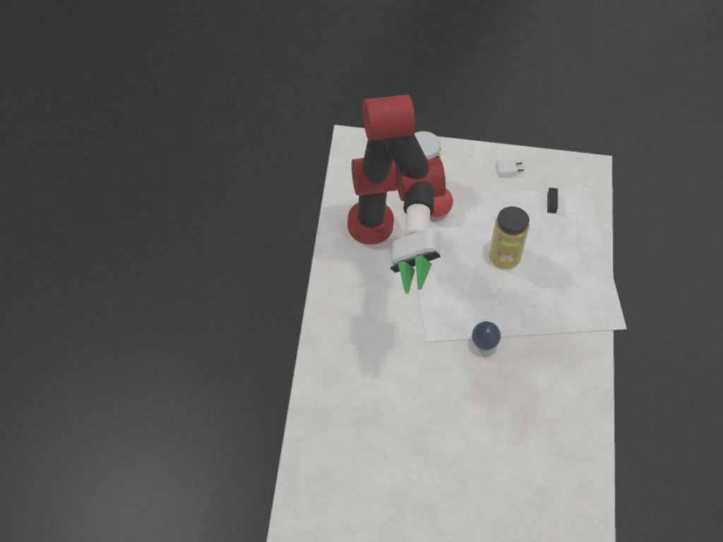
The point at [121, 365] lies at roughly 3.09 meters from the camera.
Between the block at pixel [552, 200] and the ball at pixel [486, 335], the distance is 0.39 meters.
The distance between the lens and the block at pixel [552, 200] is 2.59 meters.
